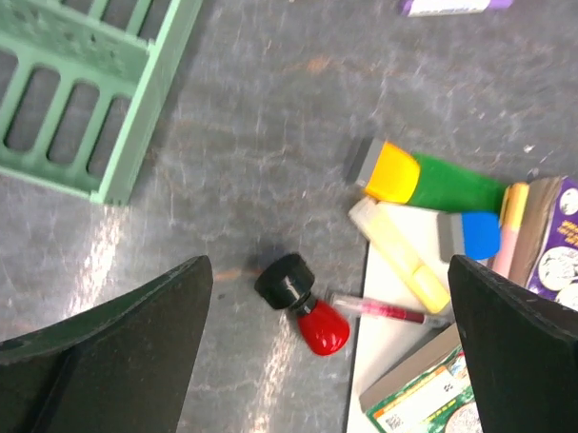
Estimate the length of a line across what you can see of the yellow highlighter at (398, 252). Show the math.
Actual size: about 11.4 cm
Edges: (357, 203), (444, 308)
Size in the image = sqrt((444 - 357)^2 + (308 - 203)^2) = 136 px
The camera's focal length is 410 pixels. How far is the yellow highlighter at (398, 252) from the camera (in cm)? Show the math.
Distance = focal length * actual size / size in the image = 410 * 11.4 / 136 = 34.4 cm
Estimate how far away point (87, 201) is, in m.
0.273
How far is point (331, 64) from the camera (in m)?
0.336
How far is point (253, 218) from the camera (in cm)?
31.3
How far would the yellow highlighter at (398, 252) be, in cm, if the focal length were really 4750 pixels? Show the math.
Distance = focal length * actual size / size in the image = 4750 * 11.4 / 136 = 398.2 cm
